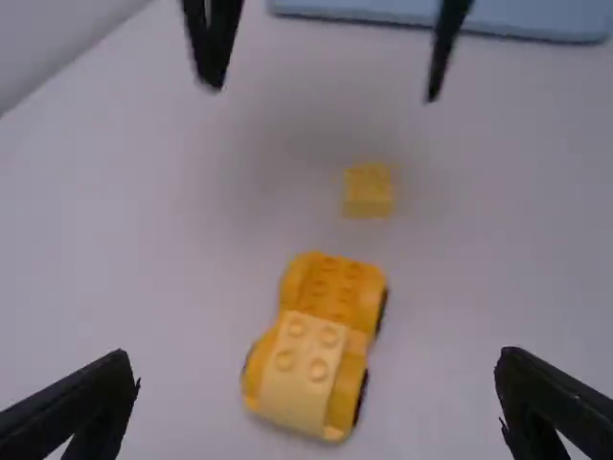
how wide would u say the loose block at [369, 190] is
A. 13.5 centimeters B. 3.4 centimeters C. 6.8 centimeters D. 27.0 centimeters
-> B.
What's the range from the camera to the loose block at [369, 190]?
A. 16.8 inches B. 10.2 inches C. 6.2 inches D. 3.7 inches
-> B.
